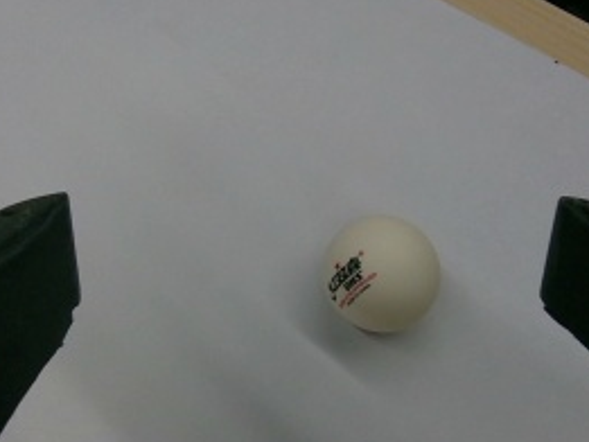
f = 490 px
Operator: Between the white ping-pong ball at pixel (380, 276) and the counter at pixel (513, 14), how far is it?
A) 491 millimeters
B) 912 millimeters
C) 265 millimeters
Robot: C)
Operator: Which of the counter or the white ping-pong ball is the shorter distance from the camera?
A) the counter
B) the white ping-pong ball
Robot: B)
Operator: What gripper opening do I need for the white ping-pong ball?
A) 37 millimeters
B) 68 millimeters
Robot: A)
